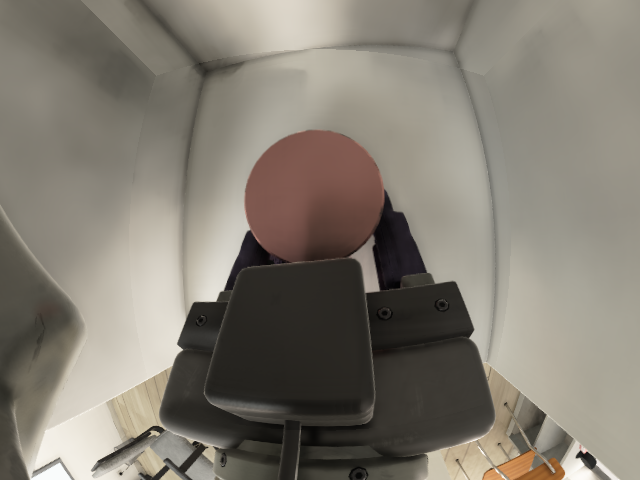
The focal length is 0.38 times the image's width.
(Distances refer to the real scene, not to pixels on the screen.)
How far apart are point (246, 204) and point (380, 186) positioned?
0.183ft

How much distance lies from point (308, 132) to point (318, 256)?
5.3 centimetres

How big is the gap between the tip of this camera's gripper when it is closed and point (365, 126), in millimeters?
83

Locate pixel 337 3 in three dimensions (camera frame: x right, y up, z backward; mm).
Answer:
(14, 195, -132)

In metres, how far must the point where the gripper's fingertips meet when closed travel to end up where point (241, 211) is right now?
0.07

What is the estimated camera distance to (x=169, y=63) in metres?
0.15

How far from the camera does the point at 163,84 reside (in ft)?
0.49

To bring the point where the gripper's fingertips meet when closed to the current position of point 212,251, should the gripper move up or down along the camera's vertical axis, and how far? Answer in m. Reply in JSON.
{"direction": "down", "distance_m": 0.028}

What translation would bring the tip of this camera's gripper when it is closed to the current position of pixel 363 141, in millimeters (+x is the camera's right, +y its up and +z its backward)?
(30, 59, -21)

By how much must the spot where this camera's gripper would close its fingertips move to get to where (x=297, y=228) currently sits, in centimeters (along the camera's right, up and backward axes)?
(-1.3, -1.4, 6.1)

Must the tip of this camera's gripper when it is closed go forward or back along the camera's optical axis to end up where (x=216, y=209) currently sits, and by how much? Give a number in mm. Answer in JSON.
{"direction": "forward", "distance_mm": 36}

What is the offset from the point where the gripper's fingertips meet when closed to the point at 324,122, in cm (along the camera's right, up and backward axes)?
(-0.1, 7.8, -2.6)

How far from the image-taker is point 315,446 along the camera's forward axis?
0.125 ft

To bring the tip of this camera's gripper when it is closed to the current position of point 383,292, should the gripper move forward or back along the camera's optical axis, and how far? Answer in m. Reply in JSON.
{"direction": "back", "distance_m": 0.085}

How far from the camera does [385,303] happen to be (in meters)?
0.07

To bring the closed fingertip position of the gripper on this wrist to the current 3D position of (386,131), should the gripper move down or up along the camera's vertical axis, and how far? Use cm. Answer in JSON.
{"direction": "up", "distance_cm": 6.9}

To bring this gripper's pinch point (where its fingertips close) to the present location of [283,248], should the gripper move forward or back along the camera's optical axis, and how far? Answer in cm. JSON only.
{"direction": "back", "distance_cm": 6.1}

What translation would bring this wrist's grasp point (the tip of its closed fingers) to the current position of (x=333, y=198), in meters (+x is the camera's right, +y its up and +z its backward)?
(0.001, -0.002, 0.063)

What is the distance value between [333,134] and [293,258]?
5.4cm

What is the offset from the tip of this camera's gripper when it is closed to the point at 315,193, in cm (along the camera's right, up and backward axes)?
(-0.6, 0.0, 6.2)
